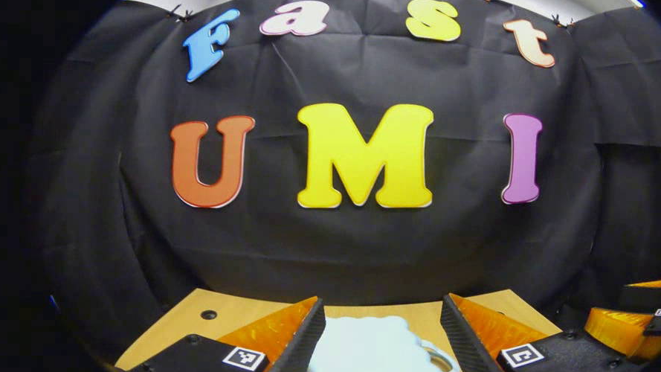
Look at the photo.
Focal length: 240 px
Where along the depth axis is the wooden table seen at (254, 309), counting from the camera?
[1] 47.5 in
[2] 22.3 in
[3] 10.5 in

[2] 22.3 in

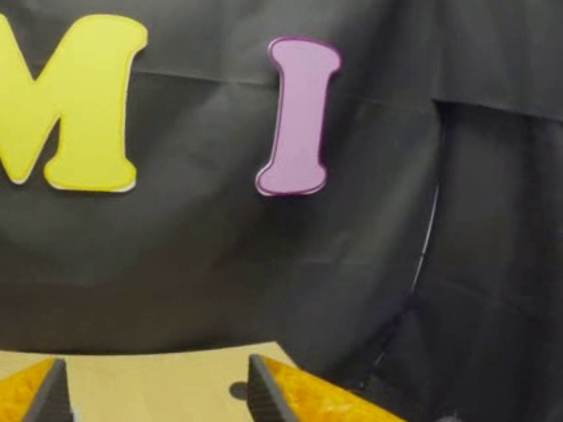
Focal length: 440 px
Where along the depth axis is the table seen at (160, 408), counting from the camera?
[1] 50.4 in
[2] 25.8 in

[2] 25.8 in

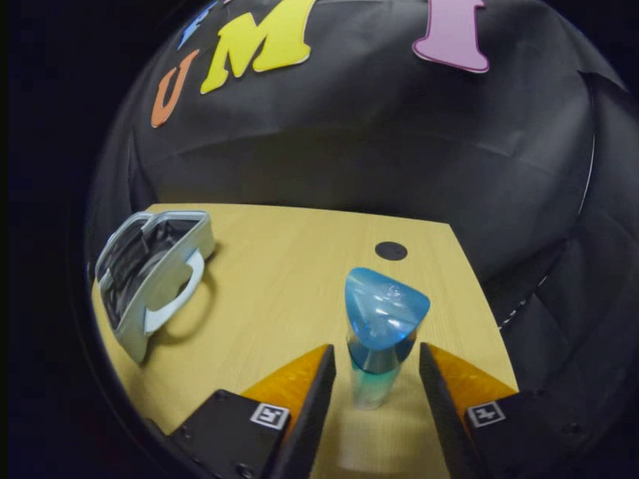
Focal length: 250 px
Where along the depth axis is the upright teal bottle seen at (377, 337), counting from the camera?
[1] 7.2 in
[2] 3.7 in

[2] 3.7 in

